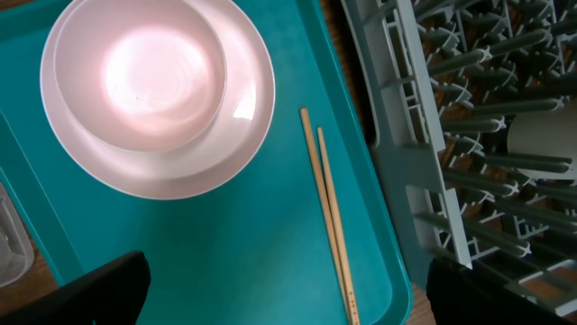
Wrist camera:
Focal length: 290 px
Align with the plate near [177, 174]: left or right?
left

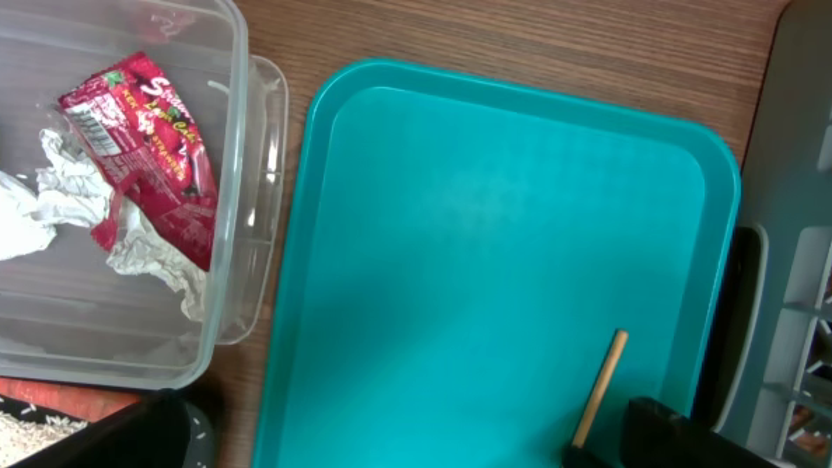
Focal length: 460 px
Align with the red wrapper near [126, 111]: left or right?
left

